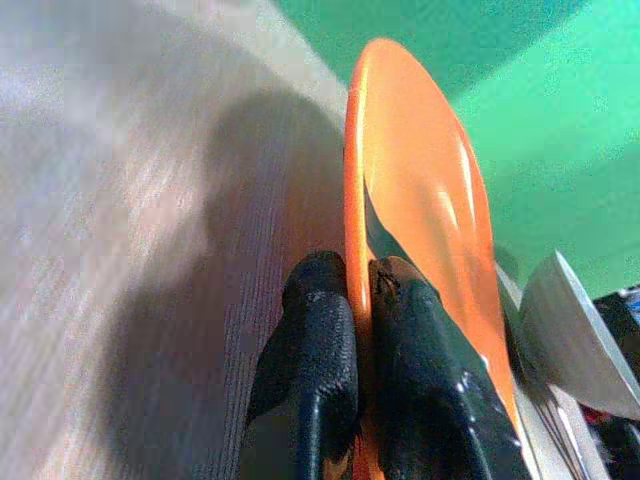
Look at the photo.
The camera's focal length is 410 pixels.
please estimate depth for point <18, 66> 11 centimetres
Which one is less deep in the scene, point <130, 191> or point <466, 276>? point <130, 191>
Please verify whether the lens is less than 30 centimetres from point <273, 193>. Yes or no? yes
what depth is point <108, 421> at 9 centimetres
